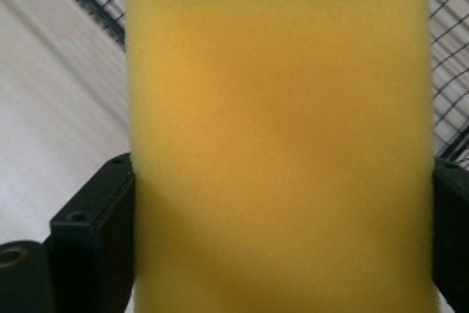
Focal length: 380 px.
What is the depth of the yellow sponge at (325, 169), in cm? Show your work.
True span ≈ 6.5 cm
Endpoints: (136, 175), (431, 166)
Apparent span = √((431 - 136)² + (175 - 166)²) = 295 px
Depth = focal length × true span / apparent span = 380 × 6.5 / 295 = 8.4 cm
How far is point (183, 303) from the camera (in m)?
0.082
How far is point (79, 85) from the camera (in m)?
0.240
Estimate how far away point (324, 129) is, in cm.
8.1
